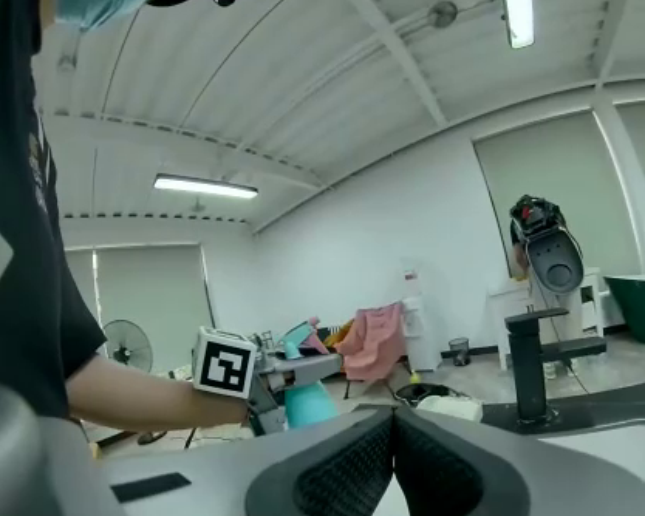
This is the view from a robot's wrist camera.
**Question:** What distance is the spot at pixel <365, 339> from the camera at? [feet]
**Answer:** 8.2

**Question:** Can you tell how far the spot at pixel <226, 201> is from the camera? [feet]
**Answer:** 12.3

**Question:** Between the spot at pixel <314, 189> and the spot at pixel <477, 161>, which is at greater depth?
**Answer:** spot at pixel <314, 189>

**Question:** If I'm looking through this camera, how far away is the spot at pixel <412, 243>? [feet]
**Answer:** 9.0

